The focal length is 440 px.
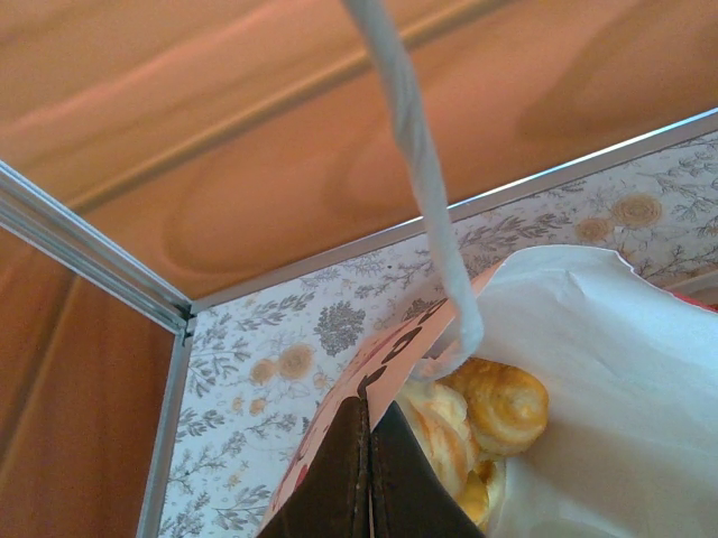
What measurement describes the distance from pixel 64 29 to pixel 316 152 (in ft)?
0.75

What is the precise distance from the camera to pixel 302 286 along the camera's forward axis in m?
0.52

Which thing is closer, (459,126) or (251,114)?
(251,114)

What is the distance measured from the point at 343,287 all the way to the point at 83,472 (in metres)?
0.32

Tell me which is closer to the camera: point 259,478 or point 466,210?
point 259,478

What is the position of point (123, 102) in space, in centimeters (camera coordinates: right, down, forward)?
(-21.3, -14.9, 39.1)

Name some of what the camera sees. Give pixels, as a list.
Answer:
- paper bag (583, 371)
- white string handle (419, 157)

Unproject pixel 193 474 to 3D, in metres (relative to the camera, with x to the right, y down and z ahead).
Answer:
(-0.165, 0.206, 0.432)

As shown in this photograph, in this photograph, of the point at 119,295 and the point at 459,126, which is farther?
the point at 119,295

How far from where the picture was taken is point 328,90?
15.78 inches

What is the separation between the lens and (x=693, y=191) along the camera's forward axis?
1.249 feet

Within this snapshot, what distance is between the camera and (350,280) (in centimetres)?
49.0

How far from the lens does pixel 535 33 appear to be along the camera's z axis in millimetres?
376

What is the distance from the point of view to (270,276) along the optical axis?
558 millimetres

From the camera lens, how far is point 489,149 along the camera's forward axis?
0.46m

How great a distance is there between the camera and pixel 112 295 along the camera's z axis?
1.782 ft

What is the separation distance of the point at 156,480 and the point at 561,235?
489 millimetres

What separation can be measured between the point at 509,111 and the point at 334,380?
1.036 ft
